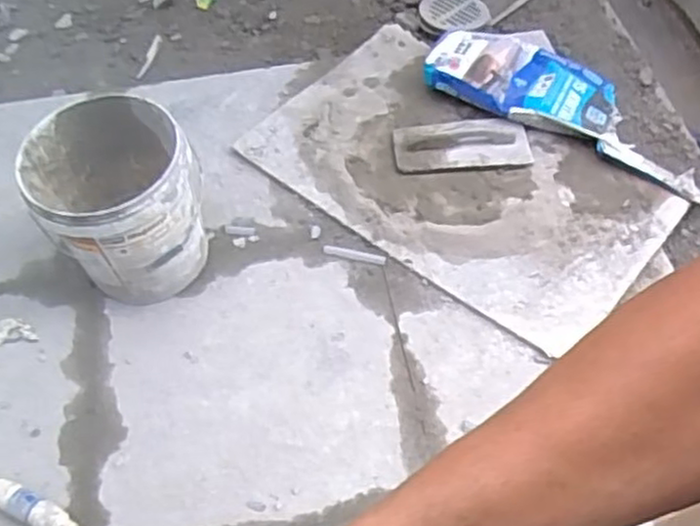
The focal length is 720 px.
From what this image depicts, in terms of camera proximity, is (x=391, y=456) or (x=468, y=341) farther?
(x=468, y=341)

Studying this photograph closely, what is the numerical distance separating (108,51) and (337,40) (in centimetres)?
61.1

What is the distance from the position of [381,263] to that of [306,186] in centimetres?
25.6

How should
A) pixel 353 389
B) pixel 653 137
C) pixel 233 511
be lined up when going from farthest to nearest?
pixel 653 137
pixel 353 389
pixel 233 511

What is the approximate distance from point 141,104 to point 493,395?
2.795 ft

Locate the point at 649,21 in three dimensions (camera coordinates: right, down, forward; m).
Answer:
(0.909, -0.733, 2.176)

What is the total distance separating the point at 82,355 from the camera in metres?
1.362

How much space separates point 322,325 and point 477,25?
3.186ft

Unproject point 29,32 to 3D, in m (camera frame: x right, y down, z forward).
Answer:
(-0.866, -0.622, 1.946)

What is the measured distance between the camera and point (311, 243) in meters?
1.518

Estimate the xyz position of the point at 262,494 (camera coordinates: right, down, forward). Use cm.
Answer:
(-14.8, 38.9, 121.0)

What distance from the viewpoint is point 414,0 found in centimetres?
200.4

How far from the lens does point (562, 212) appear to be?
1533mm

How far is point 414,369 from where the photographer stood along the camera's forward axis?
4.442ft

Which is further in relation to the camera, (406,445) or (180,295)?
(180,295)

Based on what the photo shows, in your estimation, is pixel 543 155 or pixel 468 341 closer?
pixel 468 341

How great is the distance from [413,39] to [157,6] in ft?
2.410

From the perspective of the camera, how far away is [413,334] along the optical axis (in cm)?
139.4

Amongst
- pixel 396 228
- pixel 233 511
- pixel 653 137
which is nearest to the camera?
pixel 233 511

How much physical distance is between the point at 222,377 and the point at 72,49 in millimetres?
1083

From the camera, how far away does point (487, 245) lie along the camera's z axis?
1.485 m

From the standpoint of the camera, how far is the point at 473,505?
0.925ft

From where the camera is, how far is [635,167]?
1.607 m
